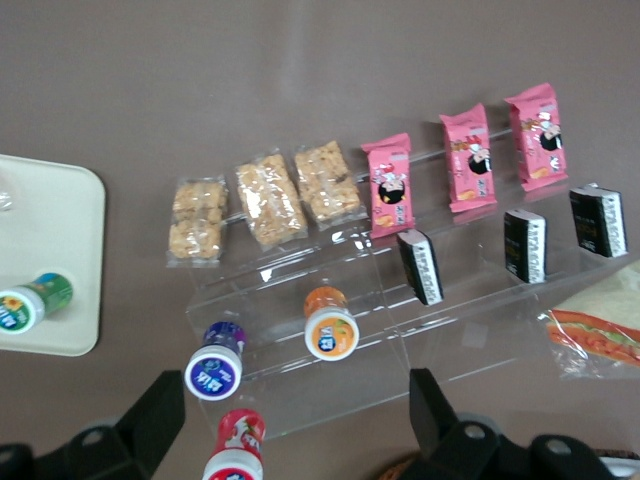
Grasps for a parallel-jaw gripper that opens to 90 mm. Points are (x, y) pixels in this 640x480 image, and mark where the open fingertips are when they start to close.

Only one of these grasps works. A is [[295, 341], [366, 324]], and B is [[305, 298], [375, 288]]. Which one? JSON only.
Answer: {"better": "A", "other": "slips"}

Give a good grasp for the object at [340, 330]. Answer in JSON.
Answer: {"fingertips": [[295, 332], [363, 316]]}

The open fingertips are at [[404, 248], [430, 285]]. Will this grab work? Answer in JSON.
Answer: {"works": false, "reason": "too_narrow"}

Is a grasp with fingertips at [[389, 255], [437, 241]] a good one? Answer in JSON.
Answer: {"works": true}

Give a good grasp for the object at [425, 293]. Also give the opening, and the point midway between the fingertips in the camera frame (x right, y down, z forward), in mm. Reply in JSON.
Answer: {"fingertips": [[396, 272], [438, 259]], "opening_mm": 50, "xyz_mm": [106, 29, 439]}

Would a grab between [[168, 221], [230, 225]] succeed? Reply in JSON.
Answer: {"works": true}

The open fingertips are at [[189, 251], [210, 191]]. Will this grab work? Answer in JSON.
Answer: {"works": false, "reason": "too_narrow"}

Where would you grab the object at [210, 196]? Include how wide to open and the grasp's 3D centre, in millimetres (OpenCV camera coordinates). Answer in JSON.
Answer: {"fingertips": [[166, 219], [232, 224]], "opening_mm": 83, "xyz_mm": [-161, -24, 497]}

